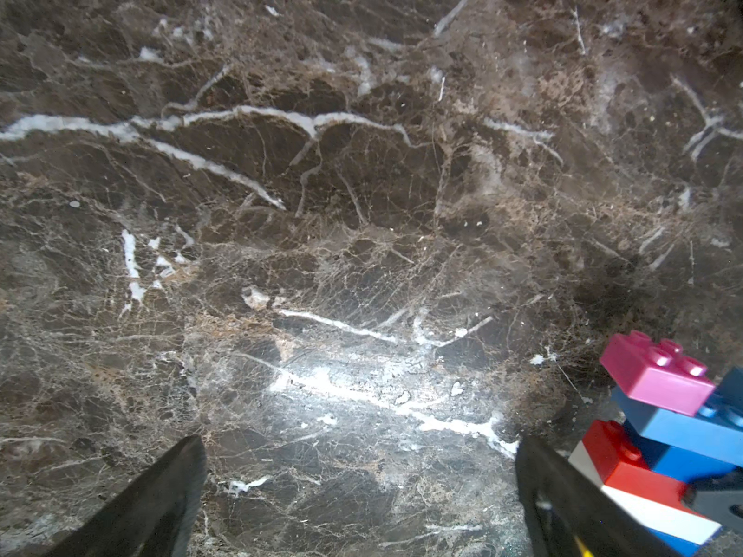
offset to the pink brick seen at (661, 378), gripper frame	5.8 inches right, 0.8 inches down and 2.1 inches forward
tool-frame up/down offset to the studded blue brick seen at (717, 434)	1.8 inches down
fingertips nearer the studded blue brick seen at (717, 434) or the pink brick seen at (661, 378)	the pink brick
